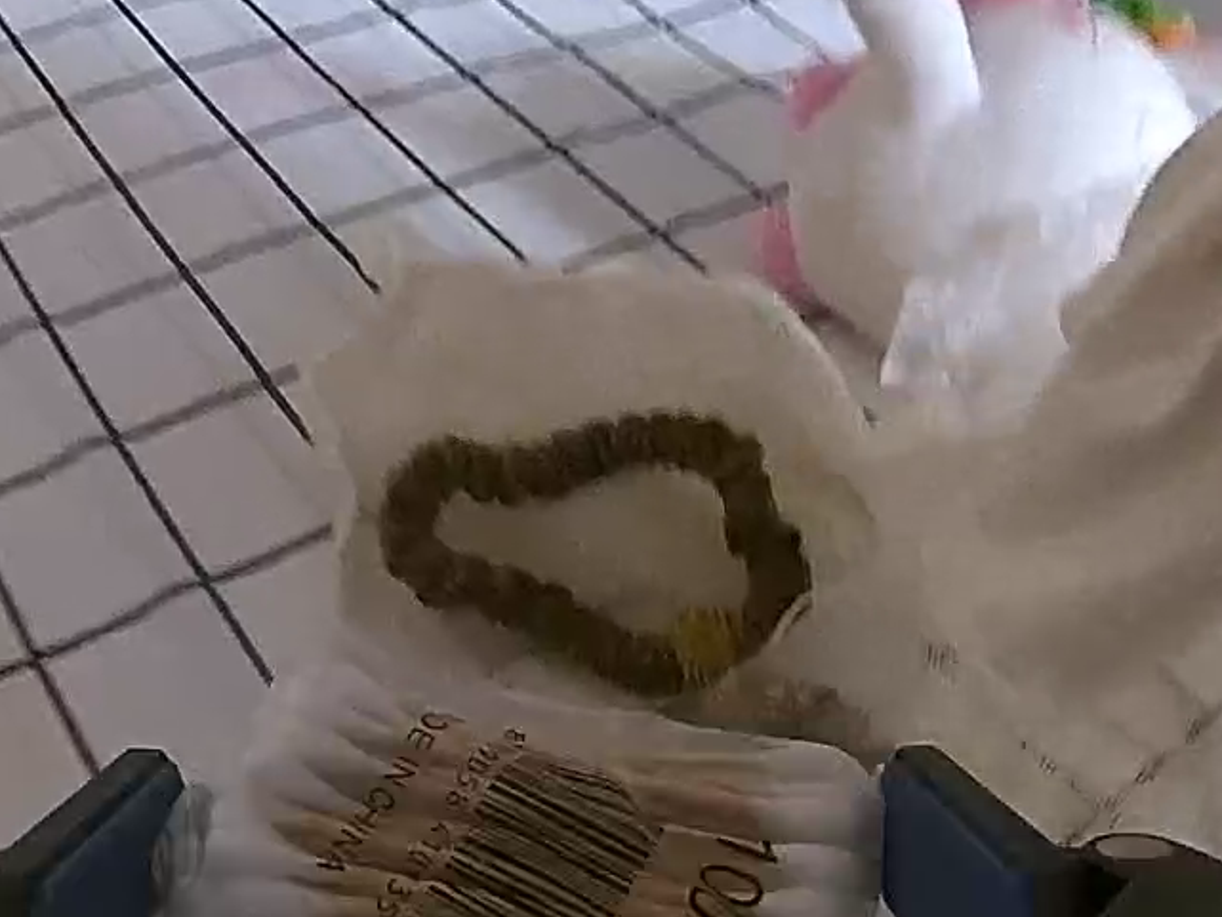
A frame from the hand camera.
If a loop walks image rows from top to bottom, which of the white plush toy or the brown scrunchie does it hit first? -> the white plush toy
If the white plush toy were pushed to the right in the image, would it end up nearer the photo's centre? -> no
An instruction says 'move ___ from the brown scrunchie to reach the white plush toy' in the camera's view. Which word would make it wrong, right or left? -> left
